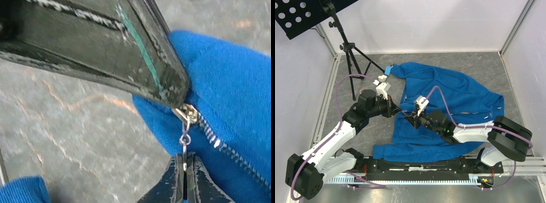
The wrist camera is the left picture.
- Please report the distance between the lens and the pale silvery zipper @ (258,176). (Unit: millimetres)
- Around 108 millimetres.
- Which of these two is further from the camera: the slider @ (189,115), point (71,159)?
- Probably point (71,159).
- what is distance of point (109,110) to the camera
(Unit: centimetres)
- It's 38.7 centimetres away.
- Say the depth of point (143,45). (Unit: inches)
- It's roughly 4.8 inches from the lens.
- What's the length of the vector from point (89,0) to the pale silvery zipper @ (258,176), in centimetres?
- Approximately 8.8 centimetres.
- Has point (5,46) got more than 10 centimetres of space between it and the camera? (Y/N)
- Y
